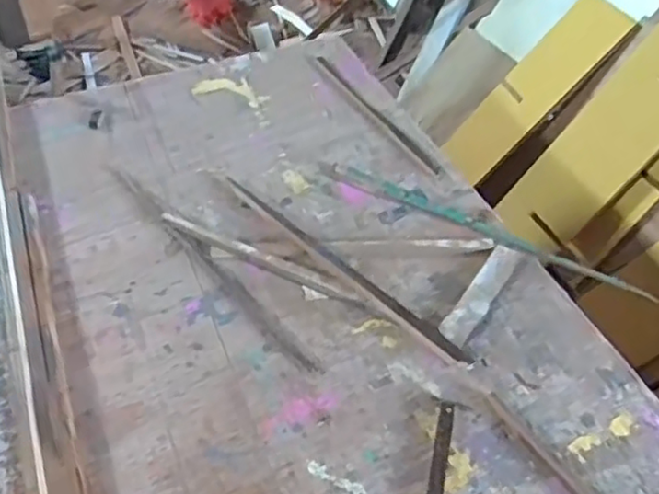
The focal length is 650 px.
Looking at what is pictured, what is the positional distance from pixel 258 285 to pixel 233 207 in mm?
156

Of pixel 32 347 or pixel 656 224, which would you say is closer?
pixel 32 347

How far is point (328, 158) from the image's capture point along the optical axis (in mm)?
1135

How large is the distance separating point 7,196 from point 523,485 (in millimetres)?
822

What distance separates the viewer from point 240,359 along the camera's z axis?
0.80 m

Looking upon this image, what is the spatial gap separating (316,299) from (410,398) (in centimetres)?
18.8

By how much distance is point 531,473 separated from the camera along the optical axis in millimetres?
710

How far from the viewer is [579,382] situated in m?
0.80

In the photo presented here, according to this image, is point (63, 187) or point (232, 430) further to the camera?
point (63, 187)

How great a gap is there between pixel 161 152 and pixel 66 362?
443mm

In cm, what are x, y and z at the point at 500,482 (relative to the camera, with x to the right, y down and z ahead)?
(18.2, 25.2, 70.6)

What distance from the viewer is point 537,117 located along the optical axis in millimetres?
1803

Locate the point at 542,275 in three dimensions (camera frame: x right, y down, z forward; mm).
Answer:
(288, 39, 905)

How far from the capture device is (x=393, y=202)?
99.9 centimetres

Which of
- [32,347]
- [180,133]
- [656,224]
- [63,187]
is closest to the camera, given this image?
[32,347]

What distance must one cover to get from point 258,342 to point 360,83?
623 mm

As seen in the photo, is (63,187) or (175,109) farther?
(175,109)

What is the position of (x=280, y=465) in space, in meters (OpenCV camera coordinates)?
(-0.055, 0.242, 0.718)

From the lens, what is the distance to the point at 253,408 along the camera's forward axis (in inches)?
30.01

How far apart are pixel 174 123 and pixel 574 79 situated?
1.08 metres

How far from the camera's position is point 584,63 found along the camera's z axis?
67.66 inches

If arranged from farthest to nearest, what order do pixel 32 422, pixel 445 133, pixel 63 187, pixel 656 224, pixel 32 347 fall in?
pixel 445 133, pixel 656 224, pixel 63 187, pixel 32 347, pixel 32 422

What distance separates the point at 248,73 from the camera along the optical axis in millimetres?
1311
